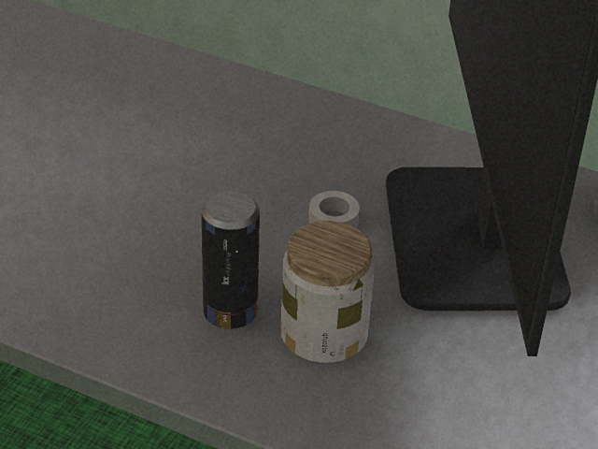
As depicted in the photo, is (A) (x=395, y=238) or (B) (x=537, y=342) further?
(A) (x=395, y=238)

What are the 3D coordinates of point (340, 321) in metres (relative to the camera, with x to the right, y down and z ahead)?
(0.038, 0.088, 1.189)

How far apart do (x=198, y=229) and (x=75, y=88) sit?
0.974ft

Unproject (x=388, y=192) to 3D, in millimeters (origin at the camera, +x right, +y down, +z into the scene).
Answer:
(96, -35, 1412)

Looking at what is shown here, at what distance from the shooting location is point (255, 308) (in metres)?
1.257

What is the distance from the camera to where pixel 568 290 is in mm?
1302

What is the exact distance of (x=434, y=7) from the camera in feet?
5.909

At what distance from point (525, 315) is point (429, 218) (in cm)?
29.1

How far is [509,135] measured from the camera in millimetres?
1172

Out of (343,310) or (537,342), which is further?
(343,310)

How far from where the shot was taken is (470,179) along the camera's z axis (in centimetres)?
143.3

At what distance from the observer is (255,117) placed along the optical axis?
1523 mm

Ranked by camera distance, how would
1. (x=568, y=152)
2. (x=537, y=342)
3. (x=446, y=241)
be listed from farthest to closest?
1. (x=446, y=241)
2. (x=537, y=342)
3. (x=568, y=152)

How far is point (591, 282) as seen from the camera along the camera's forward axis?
4.356ft

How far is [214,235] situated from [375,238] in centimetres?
24.2

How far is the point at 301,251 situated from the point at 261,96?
0.418m

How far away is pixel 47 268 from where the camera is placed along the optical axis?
131.5 centimetres
